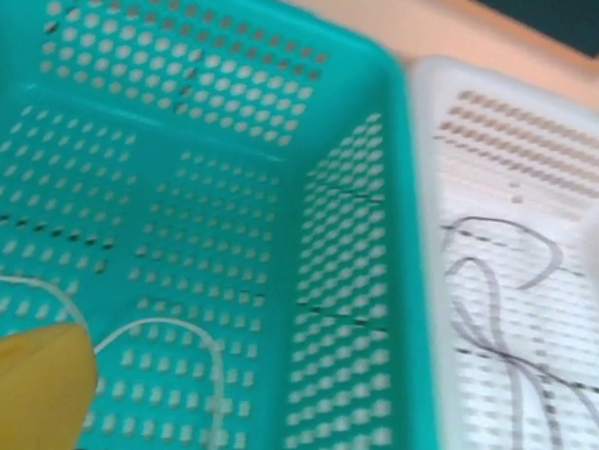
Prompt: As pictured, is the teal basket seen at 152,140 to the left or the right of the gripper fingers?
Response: left

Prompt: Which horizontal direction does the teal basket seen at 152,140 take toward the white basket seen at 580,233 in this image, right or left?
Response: right

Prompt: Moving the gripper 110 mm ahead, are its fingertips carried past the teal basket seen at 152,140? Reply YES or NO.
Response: NO

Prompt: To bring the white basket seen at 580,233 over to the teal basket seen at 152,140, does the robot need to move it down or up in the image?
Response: up

